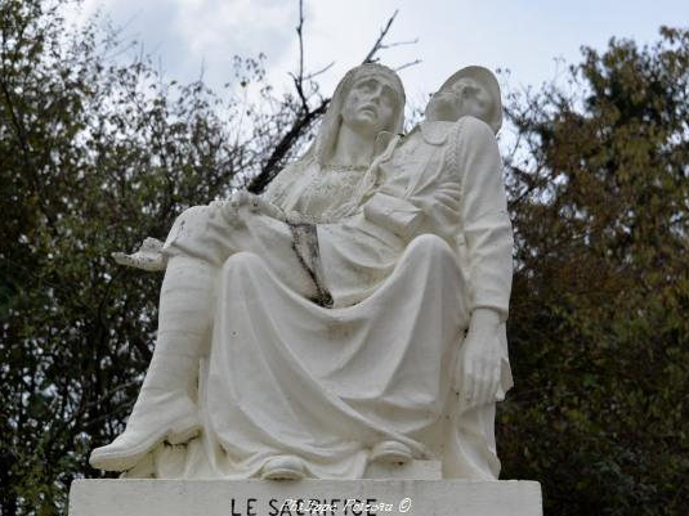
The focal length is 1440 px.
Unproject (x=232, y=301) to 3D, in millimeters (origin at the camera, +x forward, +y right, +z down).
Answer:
(5595, -436, 170)

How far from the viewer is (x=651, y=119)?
55.8ft

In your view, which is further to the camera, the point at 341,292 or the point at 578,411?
the point at 578,411

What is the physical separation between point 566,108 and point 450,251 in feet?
26.2

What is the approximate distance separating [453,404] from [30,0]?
7843 millimetres

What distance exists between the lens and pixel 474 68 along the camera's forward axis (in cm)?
677

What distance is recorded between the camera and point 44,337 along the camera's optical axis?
452 inches

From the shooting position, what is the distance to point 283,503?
5141mm

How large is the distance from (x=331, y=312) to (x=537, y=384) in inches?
251

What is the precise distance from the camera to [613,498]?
442 inches

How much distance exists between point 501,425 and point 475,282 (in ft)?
18.3

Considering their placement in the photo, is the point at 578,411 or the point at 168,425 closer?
the point at 168,425

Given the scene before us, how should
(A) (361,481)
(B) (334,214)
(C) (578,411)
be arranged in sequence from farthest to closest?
(C) (578,411), (B) (334,214), (A) (361,481)

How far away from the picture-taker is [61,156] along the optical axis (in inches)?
478

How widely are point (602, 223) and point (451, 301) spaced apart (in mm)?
6842

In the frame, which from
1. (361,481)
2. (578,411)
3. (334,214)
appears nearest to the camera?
(361,481)

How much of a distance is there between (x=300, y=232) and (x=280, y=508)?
1285 mm

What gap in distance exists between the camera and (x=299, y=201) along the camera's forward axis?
6.52m

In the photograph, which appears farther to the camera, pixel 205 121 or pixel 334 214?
pixel 205 121

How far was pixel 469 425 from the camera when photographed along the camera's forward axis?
5.65 m

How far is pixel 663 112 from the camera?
47.4 feet

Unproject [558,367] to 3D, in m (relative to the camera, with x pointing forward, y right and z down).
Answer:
(11.76, 1.75, 0.90)

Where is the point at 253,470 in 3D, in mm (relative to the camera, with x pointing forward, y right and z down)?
(5243, -333, 775)
